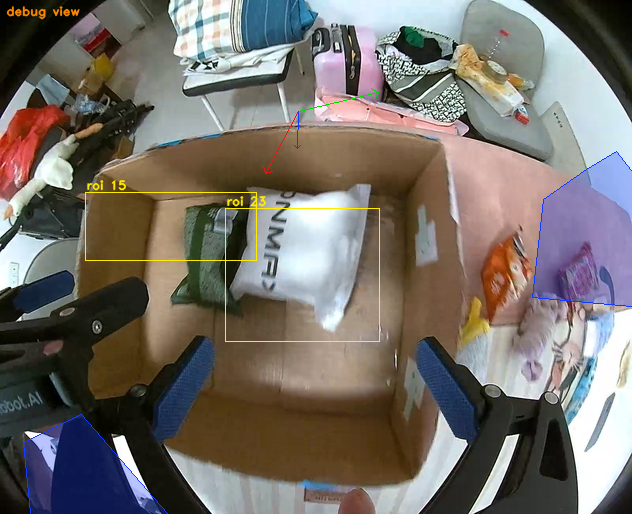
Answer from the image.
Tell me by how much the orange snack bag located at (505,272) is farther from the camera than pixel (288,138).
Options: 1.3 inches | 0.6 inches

1.3 inches

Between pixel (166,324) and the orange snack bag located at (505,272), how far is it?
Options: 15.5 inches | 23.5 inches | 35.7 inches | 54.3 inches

15.5 inches

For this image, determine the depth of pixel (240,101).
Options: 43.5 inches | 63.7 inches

43.5 inches

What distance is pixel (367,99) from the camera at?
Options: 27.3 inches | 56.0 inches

27.3 inches

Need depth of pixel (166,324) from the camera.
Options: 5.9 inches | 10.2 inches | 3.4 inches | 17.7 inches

10.2 inches

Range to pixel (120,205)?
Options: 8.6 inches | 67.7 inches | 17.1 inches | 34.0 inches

8.6 inches

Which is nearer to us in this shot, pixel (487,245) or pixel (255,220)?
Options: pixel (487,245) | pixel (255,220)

pixel (255,220)

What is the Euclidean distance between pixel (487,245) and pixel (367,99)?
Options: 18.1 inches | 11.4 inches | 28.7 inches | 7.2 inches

28.7 inches

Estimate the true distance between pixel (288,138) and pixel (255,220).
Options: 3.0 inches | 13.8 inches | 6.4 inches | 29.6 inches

3.0 inches

